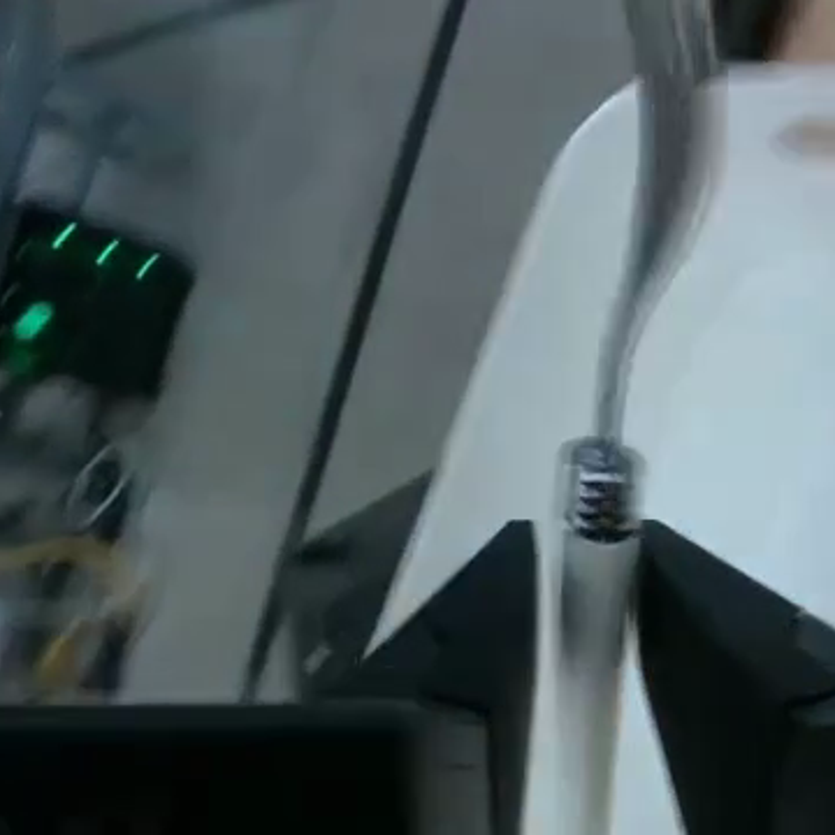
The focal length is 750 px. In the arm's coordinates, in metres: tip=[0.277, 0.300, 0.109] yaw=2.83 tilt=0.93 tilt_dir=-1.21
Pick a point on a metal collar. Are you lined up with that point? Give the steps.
Metal collar: pixel (599, 488)
Where the gripper would land, going straight down: (832, 607)
Offset right in the image ~ 0.013 m, ignoring height (the point only appears left of the landing spot because of the viewpoint)
Offset up in the image ~ 0.004 m
Image right, in the arm's axes = (cos(yaw), sin(yaw)) = (cos(2.83), sin(2.83)) = (-0.952, 0.307)
Image up, in the arm's axes = (-sin(yaw), cos(yaw)) = (-0.307, -0.952)
Move = offset right * image right + offset up * image up = 0.013 * (-0.952, 0.307) + 0.004 * (-0.307, -0.952) = (-0.014, 0.000) m
Target = tip + move = (0.277, 0.300) + (-0.014, 0.000) = (0.263, 0.300) m
Length of the move = sqrt((-0.014)**2 + 0.000**2) = 0.014 m
Lined up (within 0.02 m)? 0.014 < 0.02, so yes
